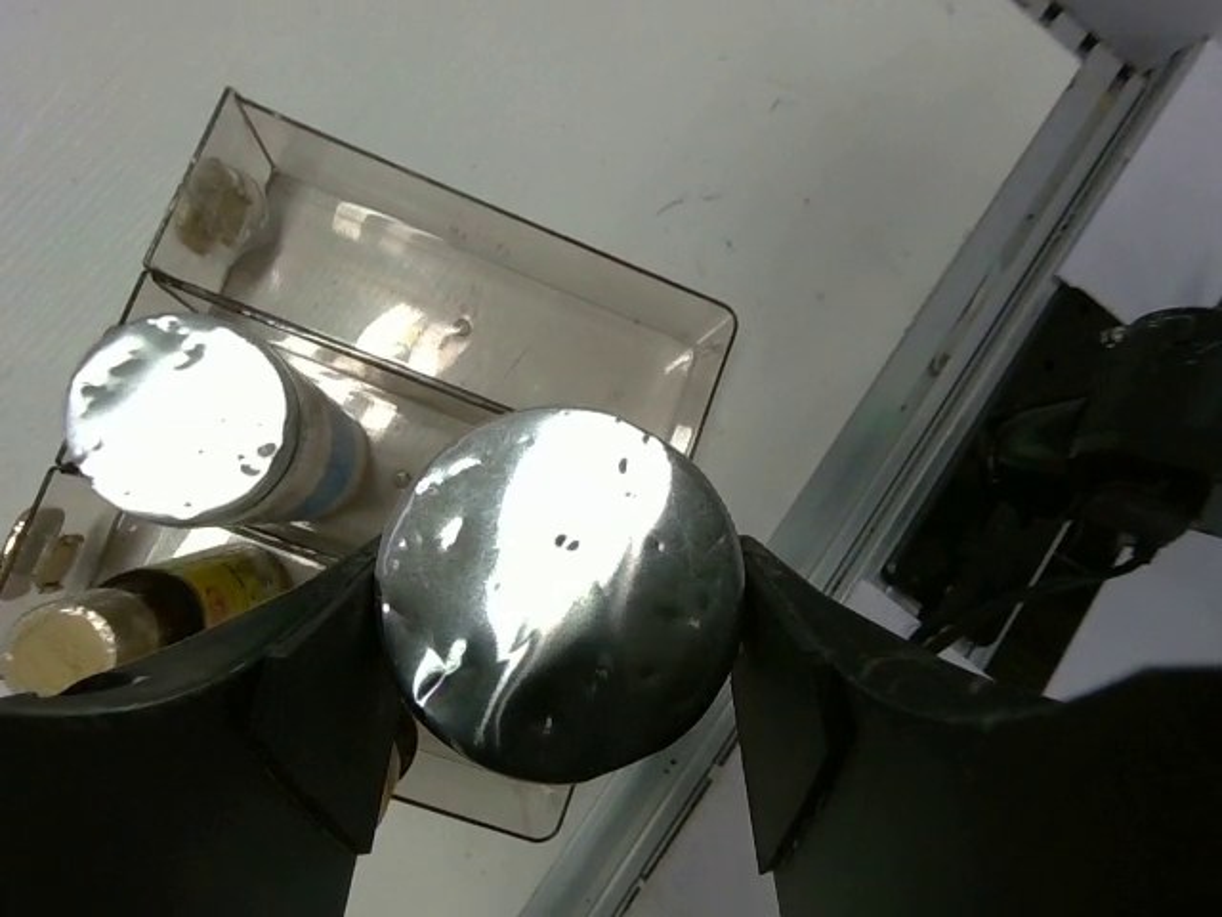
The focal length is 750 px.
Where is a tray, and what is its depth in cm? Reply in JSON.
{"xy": [379, 258], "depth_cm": 35.9}
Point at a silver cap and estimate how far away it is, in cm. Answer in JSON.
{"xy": [562, 558], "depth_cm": 11.8}
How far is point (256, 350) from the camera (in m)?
0.204
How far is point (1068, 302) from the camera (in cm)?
41.5
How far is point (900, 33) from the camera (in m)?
0.414
